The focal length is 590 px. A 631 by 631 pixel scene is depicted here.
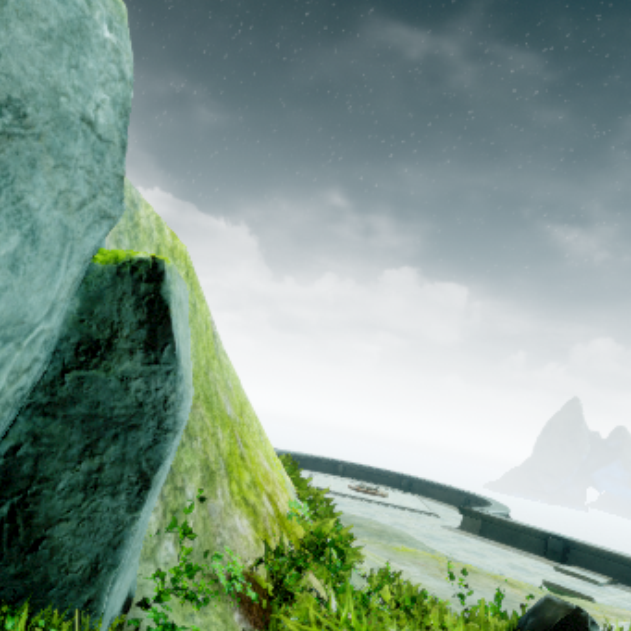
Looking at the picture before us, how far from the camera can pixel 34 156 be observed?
3393mm

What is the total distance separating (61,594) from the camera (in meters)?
3.67

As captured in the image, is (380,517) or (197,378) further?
(380,517)

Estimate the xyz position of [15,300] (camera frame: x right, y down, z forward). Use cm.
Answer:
(-179, -8, 336)

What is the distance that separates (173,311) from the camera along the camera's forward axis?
14.4 feet

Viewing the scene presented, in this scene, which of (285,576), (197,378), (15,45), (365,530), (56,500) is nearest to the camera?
(15,45)

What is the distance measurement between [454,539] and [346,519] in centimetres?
559

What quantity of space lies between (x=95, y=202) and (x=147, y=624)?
325 centimetres

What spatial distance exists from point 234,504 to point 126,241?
317 centimetres

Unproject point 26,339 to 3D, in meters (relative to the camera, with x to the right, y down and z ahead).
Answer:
(-1.81, 0.15, 3.52)

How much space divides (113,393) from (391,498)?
2515 cm

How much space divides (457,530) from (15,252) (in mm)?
22439

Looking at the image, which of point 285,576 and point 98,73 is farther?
point 285,576

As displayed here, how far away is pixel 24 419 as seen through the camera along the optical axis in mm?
3706

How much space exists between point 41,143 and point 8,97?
30cm

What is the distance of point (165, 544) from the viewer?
5.25 metres

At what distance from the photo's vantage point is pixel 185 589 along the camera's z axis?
4811mm

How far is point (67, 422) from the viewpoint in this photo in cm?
384

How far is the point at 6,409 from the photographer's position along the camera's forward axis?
3480 millimetres

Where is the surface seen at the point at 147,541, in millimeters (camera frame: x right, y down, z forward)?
(-1548, 2053, 5154)

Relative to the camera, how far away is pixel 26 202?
11.0ft

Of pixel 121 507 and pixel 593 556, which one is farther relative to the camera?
pixel 593 556

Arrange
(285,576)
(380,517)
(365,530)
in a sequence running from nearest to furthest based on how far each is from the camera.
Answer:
(285,576) < (365,530) < (380,517)
